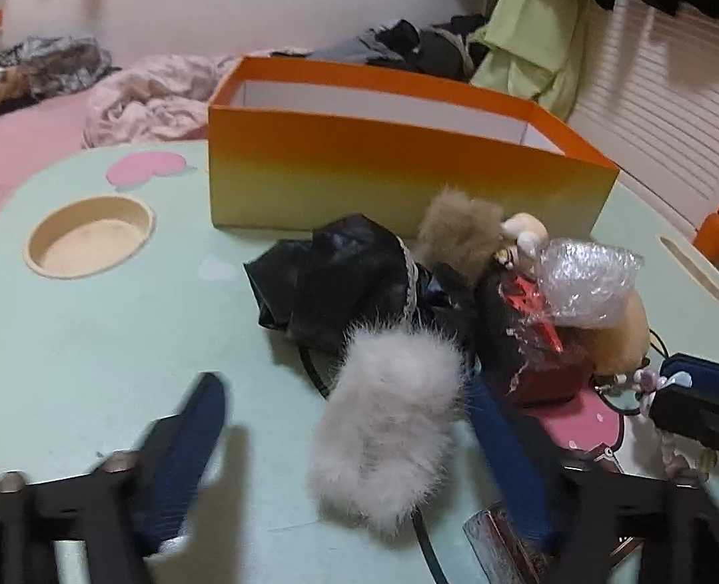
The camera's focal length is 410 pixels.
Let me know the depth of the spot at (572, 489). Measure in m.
0.066 meters
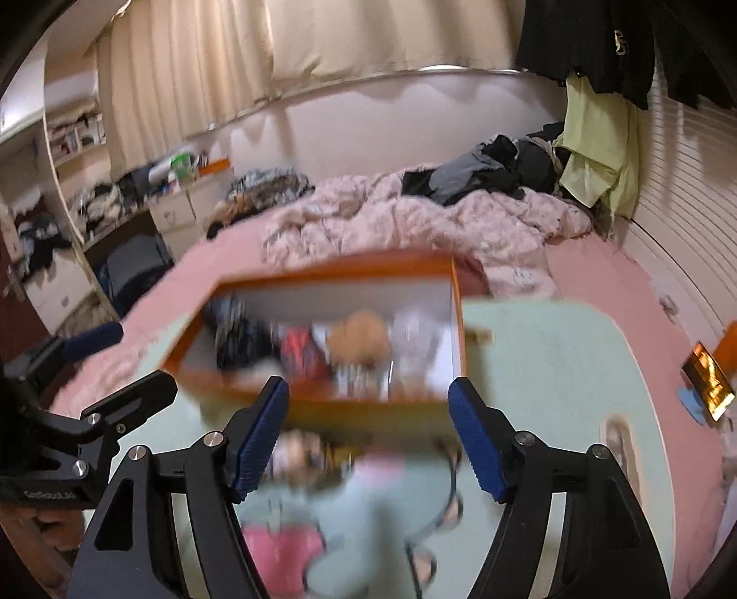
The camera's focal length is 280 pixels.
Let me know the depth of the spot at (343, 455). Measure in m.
0.177 meters
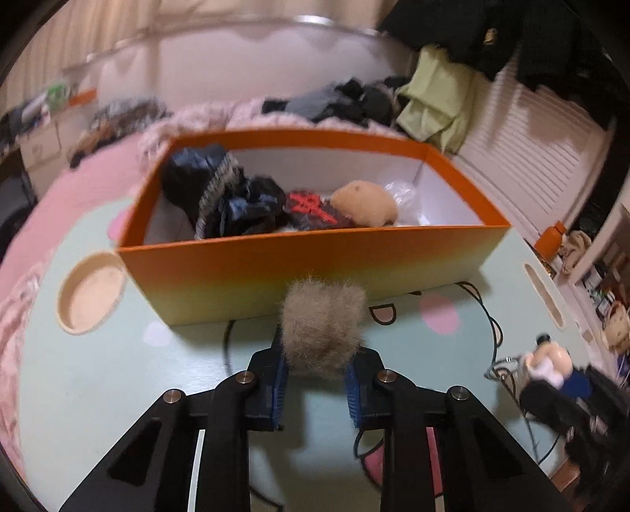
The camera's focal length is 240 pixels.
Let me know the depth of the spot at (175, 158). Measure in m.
0.116 meters
